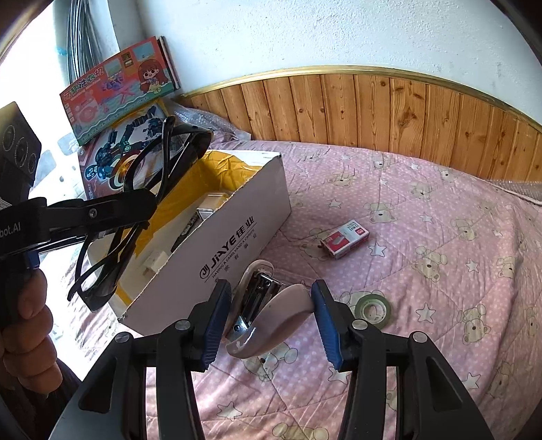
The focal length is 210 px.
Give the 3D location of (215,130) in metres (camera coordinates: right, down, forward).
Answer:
(-0.203, -0.332, 0.719)

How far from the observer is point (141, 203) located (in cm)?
10.3

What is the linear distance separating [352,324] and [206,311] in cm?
6.4

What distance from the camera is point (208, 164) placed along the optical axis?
16.56 inches

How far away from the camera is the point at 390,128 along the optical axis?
1.463 feet

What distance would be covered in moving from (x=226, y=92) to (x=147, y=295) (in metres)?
0.69

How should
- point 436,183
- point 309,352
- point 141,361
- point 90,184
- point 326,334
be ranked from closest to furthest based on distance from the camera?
point 141,361, point 326,334, point 309,352, point 436,183, point 90,184

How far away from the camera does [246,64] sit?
1.718 ft

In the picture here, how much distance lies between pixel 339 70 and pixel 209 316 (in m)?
0.57

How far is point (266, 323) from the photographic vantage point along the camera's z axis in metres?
0.10

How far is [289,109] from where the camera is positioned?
570mm

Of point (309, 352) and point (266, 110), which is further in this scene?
point (266, 110)

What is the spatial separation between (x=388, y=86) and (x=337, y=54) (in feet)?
0.48

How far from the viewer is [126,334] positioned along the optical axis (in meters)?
0.06

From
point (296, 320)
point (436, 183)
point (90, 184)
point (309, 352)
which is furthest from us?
point (90, 184)

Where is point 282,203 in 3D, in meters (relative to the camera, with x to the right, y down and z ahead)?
(0.018, -0.027, 0.346)

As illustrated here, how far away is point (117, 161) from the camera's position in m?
0.61

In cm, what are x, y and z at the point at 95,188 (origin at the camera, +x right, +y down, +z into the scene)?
(-65.0, -12.6, 58.1)

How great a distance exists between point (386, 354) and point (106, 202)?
0.14m

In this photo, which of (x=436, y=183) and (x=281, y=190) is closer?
(x=281, y=190)

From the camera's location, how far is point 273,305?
10.2 centimetres

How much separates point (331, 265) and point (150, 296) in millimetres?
234

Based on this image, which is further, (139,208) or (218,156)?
(218,156)
